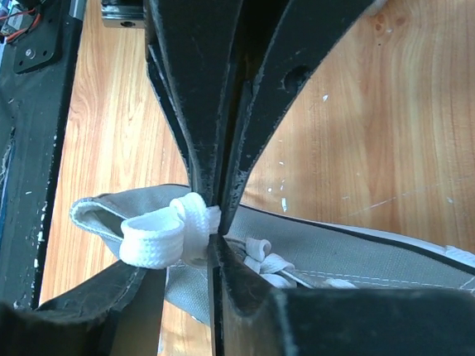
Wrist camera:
Input: Could the gripper sweep through the whole right half of the photo and hit the sneaker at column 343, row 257?
Output: Yes.
Input: Reading across the image the way English is read, which one comes earlier, the sneaker or the knot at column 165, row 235?
Output: The knot.
Input: Suppose the sneaker and the knot were aligned directly in front of the lens, one behind the other. Which would be hidden, the knot or the sneaker?
Output: The sneaker.
